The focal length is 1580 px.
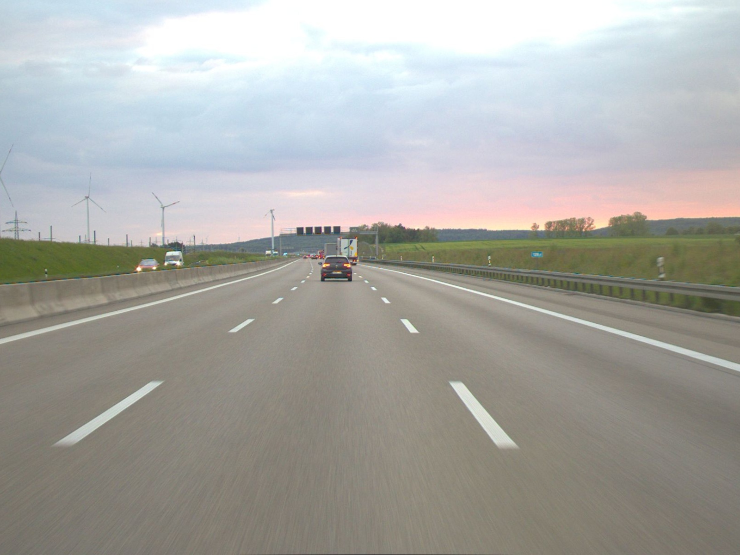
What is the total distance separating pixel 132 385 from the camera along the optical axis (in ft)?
58.5

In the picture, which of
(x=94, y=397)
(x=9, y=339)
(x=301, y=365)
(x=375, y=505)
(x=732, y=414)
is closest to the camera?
(x=375, y=505)

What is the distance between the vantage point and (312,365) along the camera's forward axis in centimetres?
2099

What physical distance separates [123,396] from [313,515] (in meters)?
7.63

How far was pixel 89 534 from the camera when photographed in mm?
8552

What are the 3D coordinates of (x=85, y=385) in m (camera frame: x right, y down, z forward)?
(-3.18, 1.20, 17.69)

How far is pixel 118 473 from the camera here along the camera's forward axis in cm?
1077

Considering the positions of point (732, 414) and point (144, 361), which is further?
point (144, 361)

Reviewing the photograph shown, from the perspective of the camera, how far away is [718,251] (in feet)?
175

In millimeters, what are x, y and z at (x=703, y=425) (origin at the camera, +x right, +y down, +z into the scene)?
(2939, 1296, 13968)

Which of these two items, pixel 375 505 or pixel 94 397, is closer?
pixel 375 505

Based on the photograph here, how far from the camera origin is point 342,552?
7.99m

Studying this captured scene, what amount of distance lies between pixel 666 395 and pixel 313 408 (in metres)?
3.99

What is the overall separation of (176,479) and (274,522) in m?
1.86

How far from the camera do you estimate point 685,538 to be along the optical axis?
852 centimetres

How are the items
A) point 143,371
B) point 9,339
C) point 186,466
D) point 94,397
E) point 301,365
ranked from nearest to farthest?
point 186,466 < point 94,397 < point 143,371 < point 301,365 < point 9,339

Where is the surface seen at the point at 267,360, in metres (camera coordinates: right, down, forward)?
(-1.42, 1.13, 21.87)

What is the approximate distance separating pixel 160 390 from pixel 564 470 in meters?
7.20

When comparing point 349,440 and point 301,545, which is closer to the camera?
point 301,545

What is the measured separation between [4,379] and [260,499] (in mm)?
9620

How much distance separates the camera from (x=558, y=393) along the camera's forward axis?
17094 millimetres

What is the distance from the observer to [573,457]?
1179cm

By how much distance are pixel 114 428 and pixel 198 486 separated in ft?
11.3
